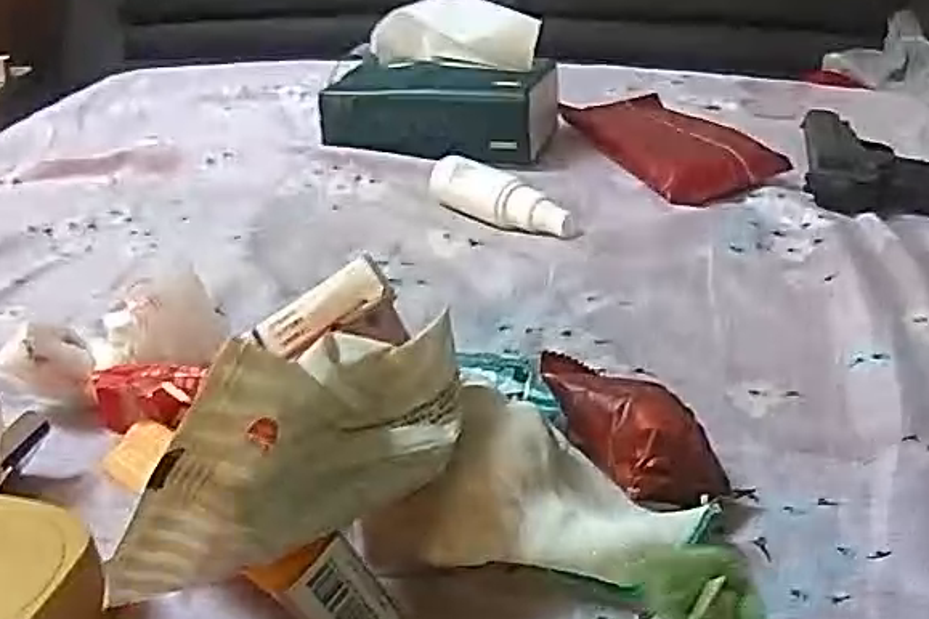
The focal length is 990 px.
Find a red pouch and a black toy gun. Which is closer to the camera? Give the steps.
Red pouch: pixel (634, 427), depth ~ 32.1 cm
Black toy gun: pixel (855, 173), depth ~ 55.8 cm
Depths: 32.1 < 55.8
Answer: red pouch
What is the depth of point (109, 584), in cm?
20.8
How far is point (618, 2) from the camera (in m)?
1.525
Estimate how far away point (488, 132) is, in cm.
59.1
